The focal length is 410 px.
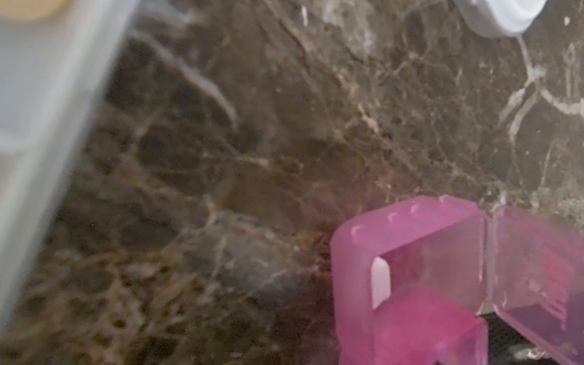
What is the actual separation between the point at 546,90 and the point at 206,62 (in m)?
0.126

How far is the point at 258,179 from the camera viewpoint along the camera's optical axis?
0.292 ft

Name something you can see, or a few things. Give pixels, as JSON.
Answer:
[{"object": "pink pillbox", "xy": [412, 337]}]

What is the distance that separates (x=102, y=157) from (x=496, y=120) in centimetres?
11.1

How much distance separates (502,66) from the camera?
0.125 meters

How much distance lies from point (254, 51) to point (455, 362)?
81mm

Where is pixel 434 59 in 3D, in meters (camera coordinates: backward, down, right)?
(-0.109, -0.032, 0.040)

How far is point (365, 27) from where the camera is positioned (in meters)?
0.096

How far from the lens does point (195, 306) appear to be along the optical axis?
0.287ft

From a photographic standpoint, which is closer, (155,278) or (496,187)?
(155,278)

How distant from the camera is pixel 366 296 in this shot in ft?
0.287

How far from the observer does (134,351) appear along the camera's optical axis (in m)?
0.083

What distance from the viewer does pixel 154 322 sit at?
0.276 feet

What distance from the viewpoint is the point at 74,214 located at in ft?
0.247

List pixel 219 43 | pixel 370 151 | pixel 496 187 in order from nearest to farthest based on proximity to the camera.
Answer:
pixel 219 43
pixel 370 151
pixel 496 187

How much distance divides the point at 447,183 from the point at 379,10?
0.052 meters

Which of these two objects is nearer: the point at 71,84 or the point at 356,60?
the point at 71,84

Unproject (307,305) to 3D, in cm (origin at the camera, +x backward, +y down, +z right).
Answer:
(-10.0, 2.7, 0.5)
